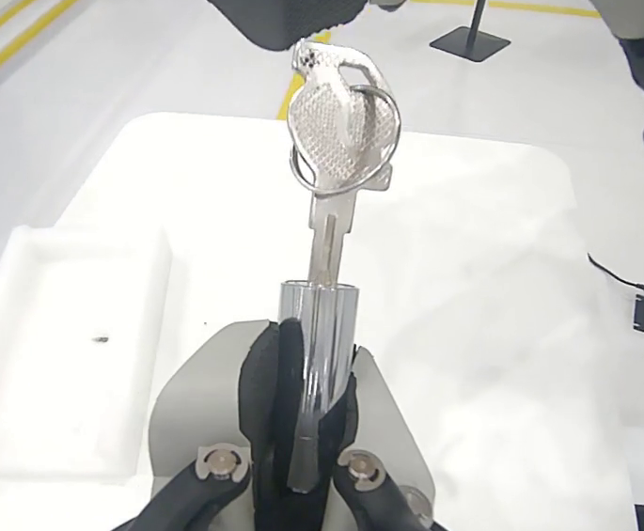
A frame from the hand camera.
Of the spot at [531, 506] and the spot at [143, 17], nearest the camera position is the spot at [531, 506].
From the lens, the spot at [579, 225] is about 21.5 inches away.
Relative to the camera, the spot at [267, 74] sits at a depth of 85.9 inches.
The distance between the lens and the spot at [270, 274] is 18.9 inches.
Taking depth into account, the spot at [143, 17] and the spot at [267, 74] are 39.8 inches apart.
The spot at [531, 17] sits 102.6 inches from the camera.
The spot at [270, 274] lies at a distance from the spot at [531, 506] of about 12.4 inches.
